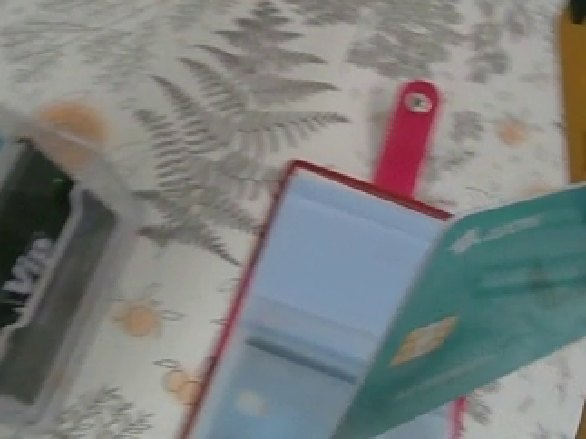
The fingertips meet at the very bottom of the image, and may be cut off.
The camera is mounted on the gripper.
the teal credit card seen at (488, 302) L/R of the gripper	right
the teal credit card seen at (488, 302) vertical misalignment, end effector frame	1mm up
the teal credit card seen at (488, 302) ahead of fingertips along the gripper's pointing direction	25mm
